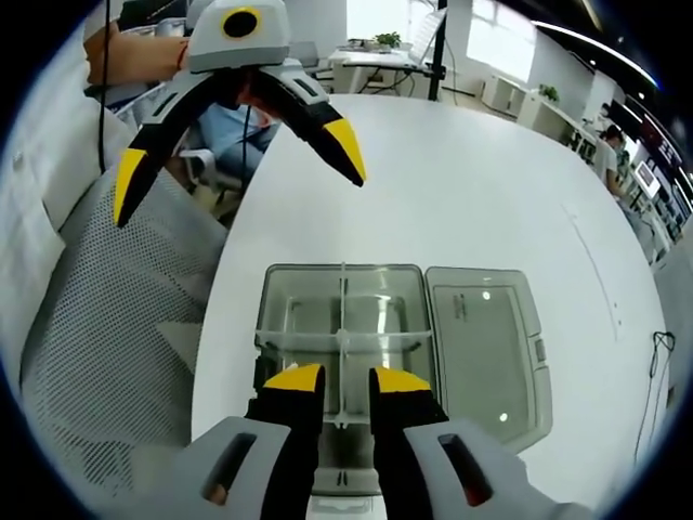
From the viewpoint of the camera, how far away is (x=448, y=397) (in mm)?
130

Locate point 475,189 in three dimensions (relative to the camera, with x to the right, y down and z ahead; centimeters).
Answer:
(19.1, -11.3, 28.9)

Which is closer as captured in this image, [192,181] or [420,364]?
[420,364]

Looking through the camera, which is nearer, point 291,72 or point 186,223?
point 291,72

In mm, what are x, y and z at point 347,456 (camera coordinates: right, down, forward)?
(0, 142, 126)

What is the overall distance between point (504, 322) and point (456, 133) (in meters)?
0.422

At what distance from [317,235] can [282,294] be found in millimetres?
83

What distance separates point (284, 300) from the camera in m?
0.188

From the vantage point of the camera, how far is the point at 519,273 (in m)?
0.175

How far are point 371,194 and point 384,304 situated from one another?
146 millimetres

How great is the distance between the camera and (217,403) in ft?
0.474

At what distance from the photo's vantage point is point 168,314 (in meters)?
0.170

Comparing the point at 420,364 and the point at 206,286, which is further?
the point at 206,286

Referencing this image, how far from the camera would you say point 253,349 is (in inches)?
6.83

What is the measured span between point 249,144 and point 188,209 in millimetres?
849

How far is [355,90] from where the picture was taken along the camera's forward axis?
5.174 feet

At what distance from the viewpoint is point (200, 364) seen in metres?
0.162
